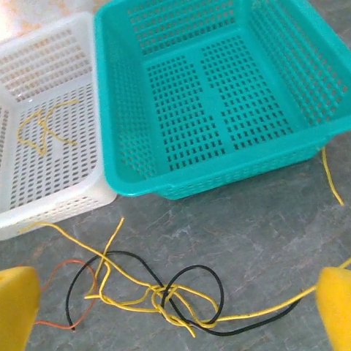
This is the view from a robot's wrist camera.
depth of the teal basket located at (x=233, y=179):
33.7 cm.
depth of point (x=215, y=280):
31.0 cm.
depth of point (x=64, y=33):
47.8 cm.
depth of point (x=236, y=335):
28.0 cm.
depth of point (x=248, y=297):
29.3 cm.
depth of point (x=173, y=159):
39.0 cm.
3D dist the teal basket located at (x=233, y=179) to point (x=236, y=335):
16.4 cm.
